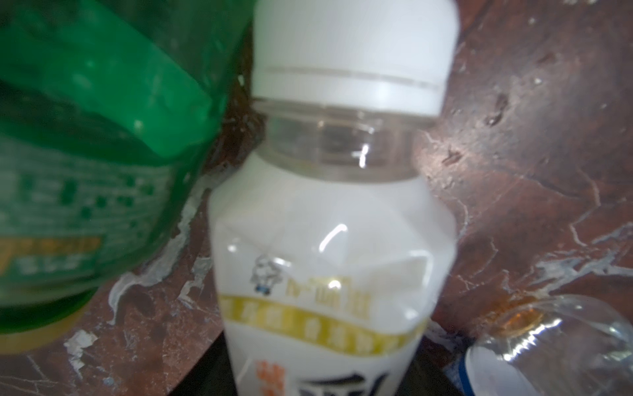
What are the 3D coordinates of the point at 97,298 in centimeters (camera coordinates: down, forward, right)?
(5.2, 12.1, -11.9)

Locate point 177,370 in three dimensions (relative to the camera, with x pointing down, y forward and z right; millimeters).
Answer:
(104, 142, -88)

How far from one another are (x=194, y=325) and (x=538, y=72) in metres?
0.177

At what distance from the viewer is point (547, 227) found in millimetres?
84

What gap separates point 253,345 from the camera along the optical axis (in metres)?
0.054

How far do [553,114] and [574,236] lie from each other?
0.157 ft

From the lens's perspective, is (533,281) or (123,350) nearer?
(533,281)

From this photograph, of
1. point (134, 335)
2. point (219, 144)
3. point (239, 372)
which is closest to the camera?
point (239, 372)

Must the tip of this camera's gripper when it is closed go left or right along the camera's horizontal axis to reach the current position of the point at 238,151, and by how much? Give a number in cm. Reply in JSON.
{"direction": "left", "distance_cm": 2.8}

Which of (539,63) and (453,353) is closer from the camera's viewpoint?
(539,63)

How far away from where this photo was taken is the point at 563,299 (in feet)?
0.314

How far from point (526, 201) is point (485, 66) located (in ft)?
0.158

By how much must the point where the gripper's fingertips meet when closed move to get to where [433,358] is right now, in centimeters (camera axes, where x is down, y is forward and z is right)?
(2.9, 2.3, 6.3)

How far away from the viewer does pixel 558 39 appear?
62 millimetres

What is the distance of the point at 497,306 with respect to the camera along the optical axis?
101 mm

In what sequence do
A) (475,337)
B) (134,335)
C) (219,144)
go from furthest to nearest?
(134,335)
(475,337)
(219,144)

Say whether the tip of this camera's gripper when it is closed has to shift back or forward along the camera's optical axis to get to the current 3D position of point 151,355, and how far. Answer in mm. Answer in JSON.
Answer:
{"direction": "forward", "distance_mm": 44}

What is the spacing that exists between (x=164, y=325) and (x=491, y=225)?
6.62 inches

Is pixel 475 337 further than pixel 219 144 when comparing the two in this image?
Yes

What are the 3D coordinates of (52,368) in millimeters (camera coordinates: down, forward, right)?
(111, 153, -182)

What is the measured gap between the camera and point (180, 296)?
0.115m

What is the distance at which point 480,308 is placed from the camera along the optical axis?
102 millimetres

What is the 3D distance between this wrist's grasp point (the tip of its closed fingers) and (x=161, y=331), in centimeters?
9.6

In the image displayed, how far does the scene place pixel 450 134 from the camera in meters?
0.074

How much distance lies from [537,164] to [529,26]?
0.132 ft

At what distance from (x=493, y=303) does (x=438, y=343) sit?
33 mm

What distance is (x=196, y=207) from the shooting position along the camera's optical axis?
0.306 ft
